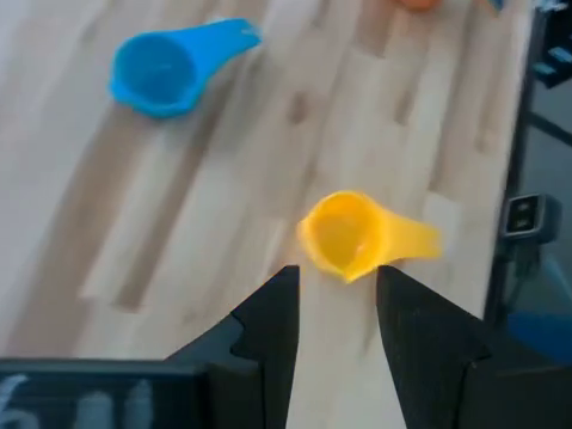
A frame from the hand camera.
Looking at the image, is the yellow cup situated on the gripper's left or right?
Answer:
Confirmed: right.
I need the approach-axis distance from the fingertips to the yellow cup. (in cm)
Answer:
Around 24.2 centimeters forward.
